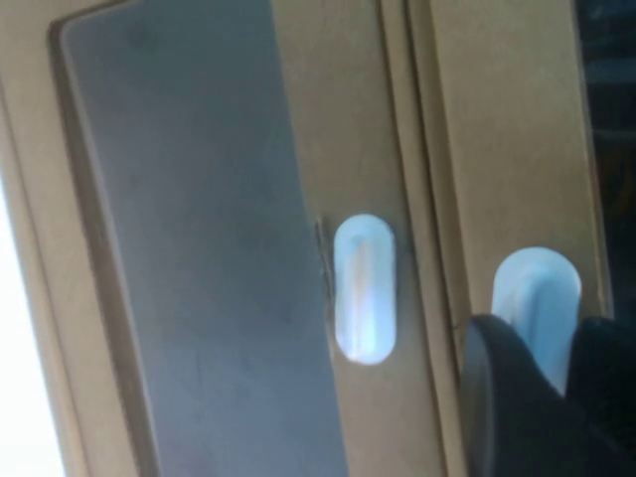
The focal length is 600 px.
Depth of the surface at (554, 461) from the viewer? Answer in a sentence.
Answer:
The surface at (554, 461) appears at a camera distance of 66 mm.
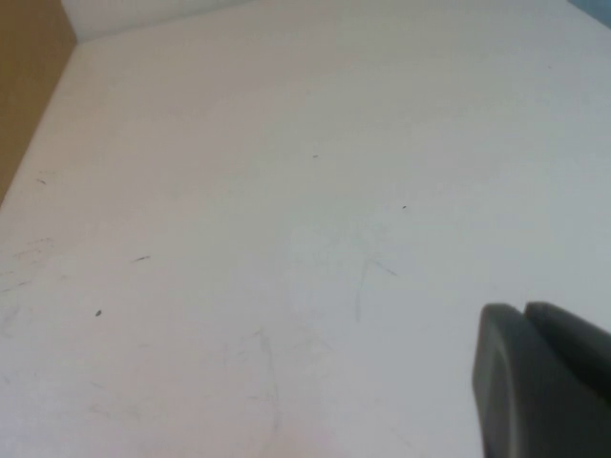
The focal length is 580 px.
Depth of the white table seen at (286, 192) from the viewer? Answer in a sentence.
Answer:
The white table seen at (286, 192) appears at a camera distance of 398 mm.
